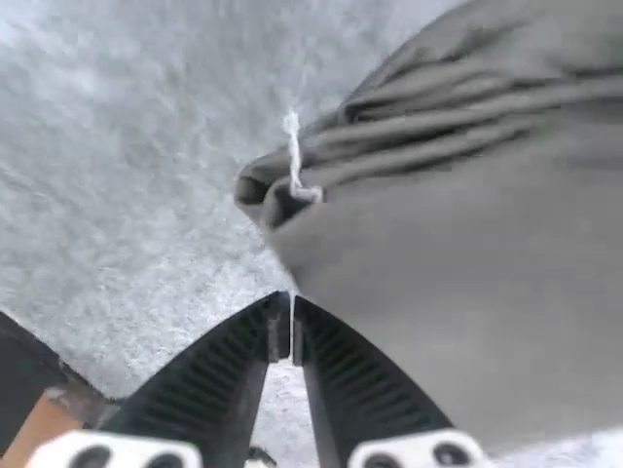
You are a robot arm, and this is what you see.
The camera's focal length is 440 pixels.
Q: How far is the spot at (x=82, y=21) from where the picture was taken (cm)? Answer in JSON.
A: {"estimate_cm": 11.7}
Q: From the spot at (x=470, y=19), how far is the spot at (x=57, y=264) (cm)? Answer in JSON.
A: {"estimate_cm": 17.8}
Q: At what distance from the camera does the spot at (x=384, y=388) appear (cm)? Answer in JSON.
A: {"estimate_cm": 9.3}
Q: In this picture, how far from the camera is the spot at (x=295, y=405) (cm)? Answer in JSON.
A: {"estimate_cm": 23.7}
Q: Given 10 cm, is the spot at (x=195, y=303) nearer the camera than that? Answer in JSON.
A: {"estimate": false}
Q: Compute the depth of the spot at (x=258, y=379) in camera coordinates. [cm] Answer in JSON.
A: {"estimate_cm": 11.0}
